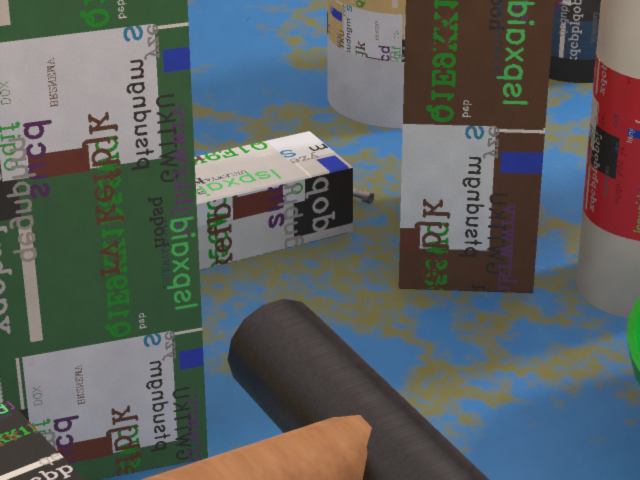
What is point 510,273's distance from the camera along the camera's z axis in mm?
731

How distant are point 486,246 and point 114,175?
0.225 meters

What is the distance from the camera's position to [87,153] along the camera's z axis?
0.549m

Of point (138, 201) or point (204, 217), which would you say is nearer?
point (138, 201)

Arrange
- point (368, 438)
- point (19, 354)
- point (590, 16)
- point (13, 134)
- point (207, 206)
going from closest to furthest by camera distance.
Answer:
1. point (368, 438)
2. point (13, 134)
3. point (19, 354)
4. point (207, 206)
5. point (590, 16)

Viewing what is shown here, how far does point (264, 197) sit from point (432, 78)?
0.111m

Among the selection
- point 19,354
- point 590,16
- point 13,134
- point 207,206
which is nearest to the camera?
point 13,134

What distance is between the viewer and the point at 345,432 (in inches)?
14.16

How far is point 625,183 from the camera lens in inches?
27.09

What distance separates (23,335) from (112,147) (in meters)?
0.078

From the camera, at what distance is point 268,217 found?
759mm

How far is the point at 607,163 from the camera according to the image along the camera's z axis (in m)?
0.691

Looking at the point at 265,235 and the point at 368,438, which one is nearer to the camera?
the point at 368,438

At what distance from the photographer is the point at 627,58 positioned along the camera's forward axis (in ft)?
2.177

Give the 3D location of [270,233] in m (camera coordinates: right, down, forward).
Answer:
(-0.024, -0.003, 0.764)

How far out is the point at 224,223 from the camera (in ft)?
2.457

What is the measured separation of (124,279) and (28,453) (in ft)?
0.608

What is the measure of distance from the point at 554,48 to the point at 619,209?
0.266 meters

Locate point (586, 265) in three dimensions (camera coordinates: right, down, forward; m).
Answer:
(0.121, 0.012, 0.725)

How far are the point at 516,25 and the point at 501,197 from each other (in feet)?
0.268

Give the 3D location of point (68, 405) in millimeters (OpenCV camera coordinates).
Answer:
(-93, 61, 594)

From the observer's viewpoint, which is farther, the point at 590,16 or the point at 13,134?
the point at 590,16

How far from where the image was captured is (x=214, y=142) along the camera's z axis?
2.877ft
